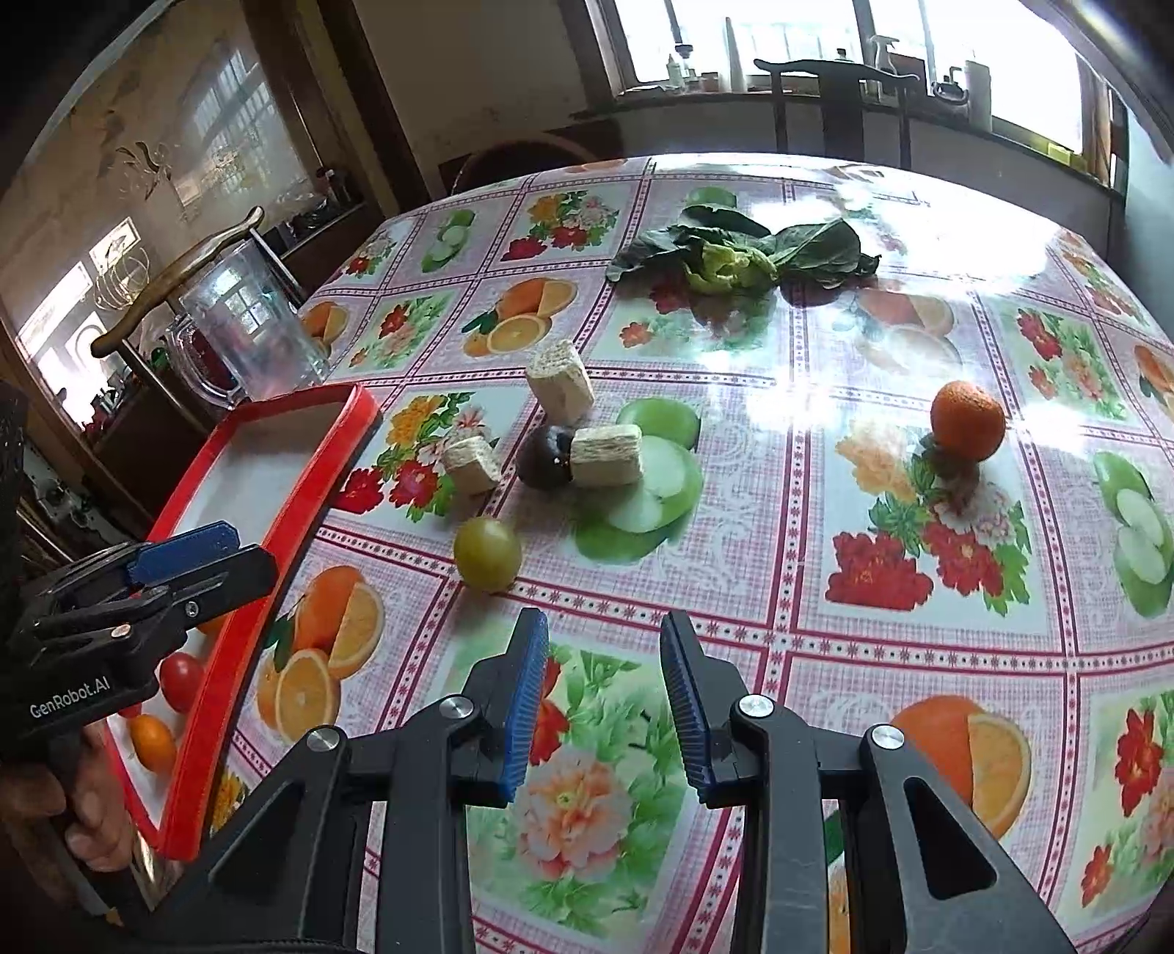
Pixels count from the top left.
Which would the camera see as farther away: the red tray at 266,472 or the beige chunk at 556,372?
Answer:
The red tray is the more distant one.
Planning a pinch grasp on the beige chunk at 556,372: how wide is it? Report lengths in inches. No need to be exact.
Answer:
Looks like 1 inch.
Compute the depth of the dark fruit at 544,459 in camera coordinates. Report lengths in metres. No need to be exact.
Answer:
Roughly 0.18 metres.
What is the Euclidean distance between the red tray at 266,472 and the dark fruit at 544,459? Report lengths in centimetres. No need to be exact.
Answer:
Best guess: 24 centimetres.
